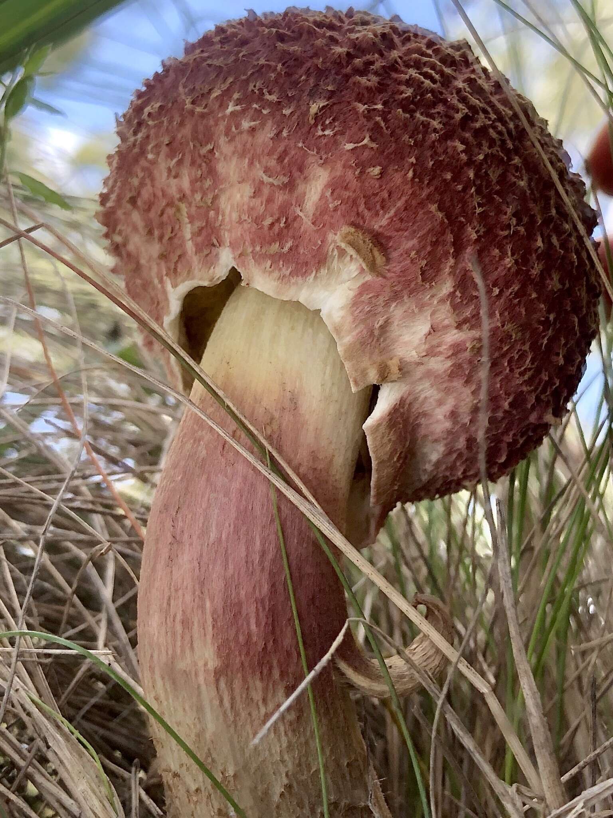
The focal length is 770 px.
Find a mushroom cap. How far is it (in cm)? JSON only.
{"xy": [368, 226], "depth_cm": 12.4}
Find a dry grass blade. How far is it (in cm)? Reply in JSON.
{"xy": [528, 681], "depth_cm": 10.3}
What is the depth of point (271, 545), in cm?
13.4
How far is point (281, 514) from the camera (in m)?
0.136
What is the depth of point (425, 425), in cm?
14.4
